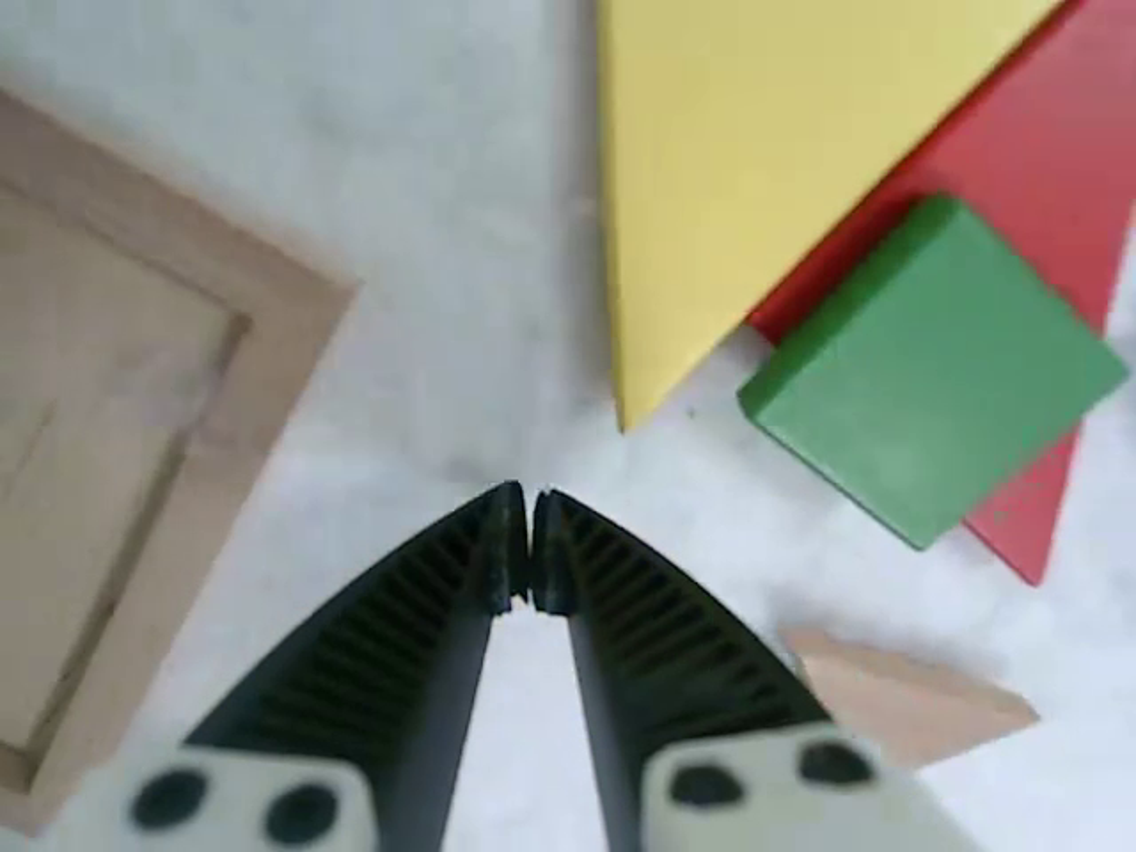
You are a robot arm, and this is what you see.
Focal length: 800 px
**Please work out how wide the green block is. No need to be exact.**
~4 cm

**Estimate the distance that separates the yellow triangle at [781, 160] and the green block at [932, 364]. No need to be exact.**
~4 cm

**the depth at the yellow triangle? No need to be exact.**
~12 cm

